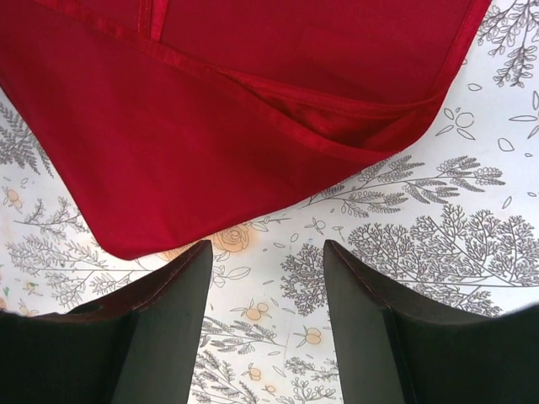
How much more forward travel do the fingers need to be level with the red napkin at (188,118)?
90 millimeters
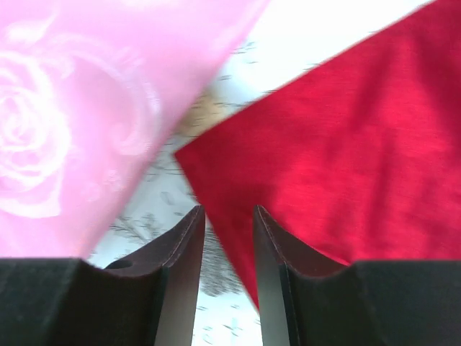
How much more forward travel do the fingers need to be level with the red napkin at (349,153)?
29 millimeters
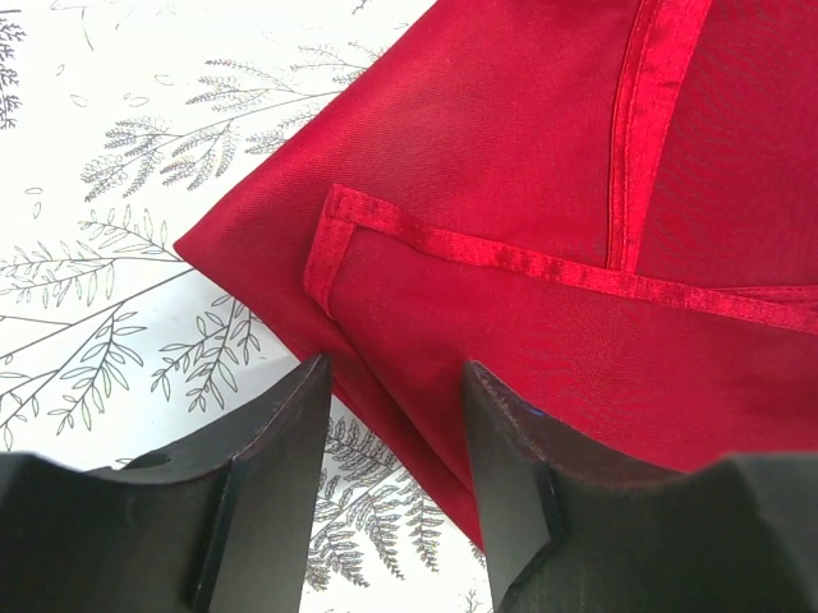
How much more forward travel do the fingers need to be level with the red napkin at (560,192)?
60 millimeters
